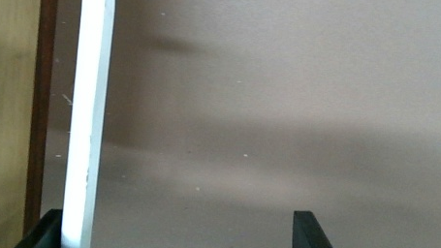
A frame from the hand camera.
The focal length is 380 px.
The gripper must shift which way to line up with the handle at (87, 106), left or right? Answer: left
